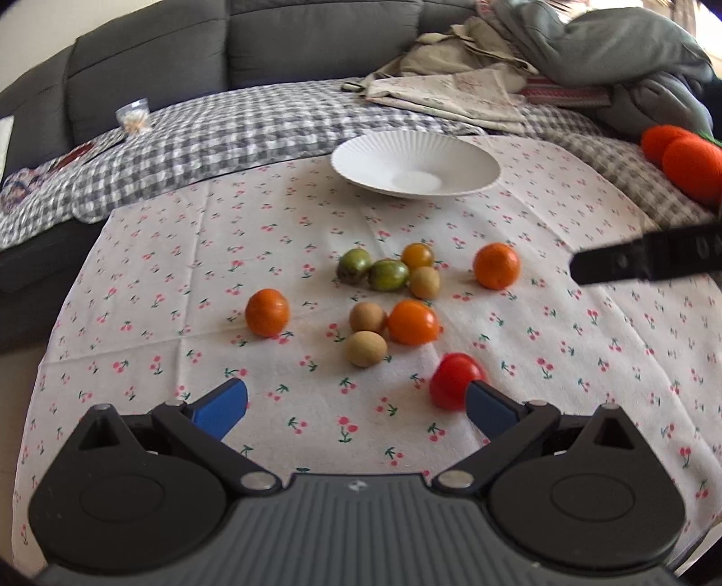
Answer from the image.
- z offset the orange tomato at (412, 322) from the red tomato at (455, 381): 4 cm
- lens-to-point (446, 61) distance: 66 cm
- the red tomato at (455, 381) distance from the empty white ribbed bowl at (415, 165): 35 cm
- point-to-point distance point (237, 112)–the orange tomato at (412, 322): 54 cm
